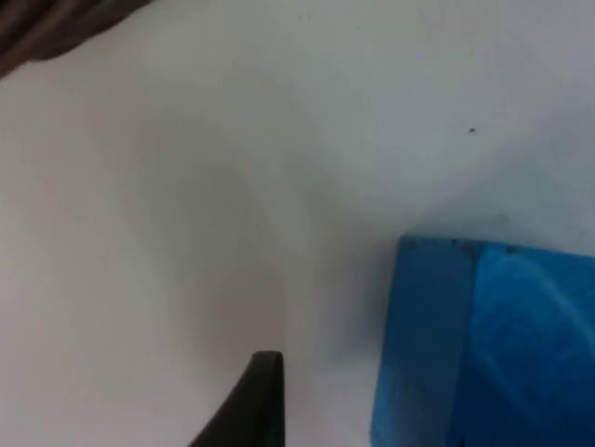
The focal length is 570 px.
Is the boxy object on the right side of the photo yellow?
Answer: No, the boxy object on the right is blue.
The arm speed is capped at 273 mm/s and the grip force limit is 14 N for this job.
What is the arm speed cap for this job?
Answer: The arm speed is capped at 273 mm/s.
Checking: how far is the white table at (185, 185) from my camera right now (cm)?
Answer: Roughly 13.7 centimetres.
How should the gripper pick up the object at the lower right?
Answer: Line the jaws up with two opposite sides and close them gently so it isn't crushed or tipped.
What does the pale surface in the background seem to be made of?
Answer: Something smooth and hard, possibly laminate
